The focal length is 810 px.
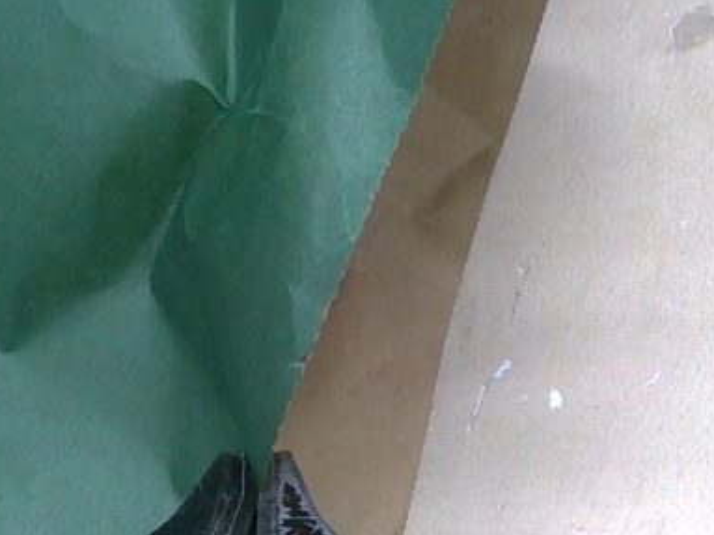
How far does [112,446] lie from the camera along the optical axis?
0.825 ft

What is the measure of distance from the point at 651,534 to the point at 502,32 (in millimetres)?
190

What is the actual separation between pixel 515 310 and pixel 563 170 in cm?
5.5

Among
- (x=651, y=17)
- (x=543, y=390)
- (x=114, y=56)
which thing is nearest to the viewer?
(x=114, y=56)

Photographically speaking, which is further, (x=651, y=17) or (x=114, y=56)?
(x=651, y=17)

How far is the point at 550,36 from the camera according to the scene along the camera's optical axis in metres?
0.313

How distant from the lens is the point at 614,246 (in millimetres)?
304

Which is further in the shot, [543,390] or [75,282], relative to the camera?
[543,390]

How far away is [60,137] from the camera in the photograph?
0.786 feet

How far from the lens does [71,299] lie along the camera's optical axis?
250 millimetres

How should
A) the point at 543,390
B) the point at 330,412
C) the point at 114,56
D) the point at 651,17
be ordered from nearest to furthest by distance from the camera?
the point at 114,56 < the point at 330,412 < the point at 543,390 < the point at 651,17

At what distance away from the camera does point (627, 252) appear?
304 millimetres

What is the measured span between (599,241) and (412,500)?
0.117 meters

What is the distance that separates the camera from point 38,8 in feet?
0.769

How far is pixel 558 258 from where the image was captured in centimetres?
30.1

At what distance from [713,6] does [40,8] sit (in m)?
0.244

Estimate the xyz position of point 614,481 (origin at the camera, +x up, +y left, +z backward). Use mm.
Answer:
(-78, -92, -291)

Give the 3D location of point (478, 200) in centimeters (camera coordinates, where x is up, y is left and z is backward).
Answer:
(2.3, -4.3, -29.4)

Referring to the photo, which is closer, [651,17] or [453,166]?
[453,166]

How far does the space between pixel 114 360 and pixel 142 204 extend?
50mm

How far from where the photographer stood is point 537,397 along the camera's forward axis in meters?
0.293

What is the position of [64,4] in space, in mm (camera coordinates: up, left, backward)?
(76, 86, -234)

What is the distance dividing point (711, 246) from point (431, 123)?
0.114 m
